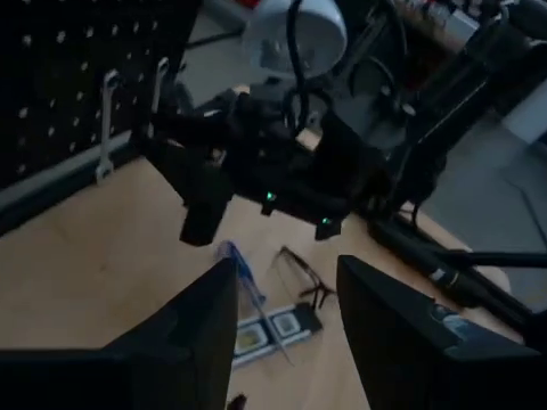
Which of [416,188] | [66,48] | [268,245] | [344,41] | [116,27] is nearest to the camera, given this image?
[66,48]

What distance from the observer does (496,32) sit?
1.297ft

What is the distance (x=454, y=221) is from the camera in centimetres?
298.4

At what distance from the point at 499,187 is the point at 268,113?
464.7cm

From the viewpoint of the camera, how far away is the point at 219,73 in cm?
271.1

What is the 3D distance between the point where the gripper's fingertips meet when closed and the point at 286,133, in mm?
217

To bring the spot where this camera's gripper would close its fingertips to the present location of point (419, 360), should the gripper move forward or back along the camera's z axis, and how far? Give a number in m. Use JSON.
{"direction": "back", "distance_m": 0.046}

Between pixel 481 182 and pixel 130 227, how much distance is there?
4.29 m

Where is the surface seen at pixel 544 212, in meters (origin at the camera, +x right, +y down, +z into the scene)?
(3.090, 0.086, 4.364)

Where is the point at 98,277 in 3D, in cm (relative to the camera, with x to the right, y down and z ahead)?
(-18.0, 7.4, 36.7)

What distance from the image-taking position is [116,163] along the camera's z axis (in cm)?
47.6

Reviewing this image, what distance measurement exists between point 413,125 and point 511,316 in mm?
523

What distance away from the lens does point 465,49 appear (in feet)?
1.31

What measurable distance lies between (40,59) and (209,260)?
27.5 centimetres

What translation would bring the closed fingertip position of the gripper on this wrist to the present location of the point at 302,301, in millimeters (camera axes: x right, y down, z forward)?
(33, 104, 367)

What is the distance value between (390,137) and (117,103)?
12.05 inches

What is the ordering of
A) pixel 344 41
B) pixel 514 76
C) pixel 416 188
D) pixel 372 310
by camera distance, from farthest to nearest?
pixel 416 188 → pixel 344 41 → pixel 514 76 → pixel 372 310

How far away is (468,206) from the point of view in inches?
132.45

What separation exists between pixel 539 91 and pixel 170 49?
6.38 meters

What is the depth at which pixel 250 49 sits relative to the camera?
0.49 meters

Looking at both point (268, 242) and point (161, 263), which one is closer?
point (161, 263)

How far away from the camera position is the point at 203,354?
63 mm

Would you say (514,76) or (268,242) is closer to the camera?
(514,76)

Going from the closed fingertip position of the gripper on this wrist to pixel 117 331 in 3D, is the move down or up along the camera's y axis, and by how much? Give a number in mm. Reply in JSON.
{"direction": "down", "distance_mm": 101}

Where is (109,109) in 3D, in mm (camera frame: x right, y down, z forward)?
(-190, -110, 416)

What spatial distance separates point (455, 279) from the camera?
0.67 meters

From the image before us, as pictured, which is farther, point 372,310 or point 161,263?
point 161,263
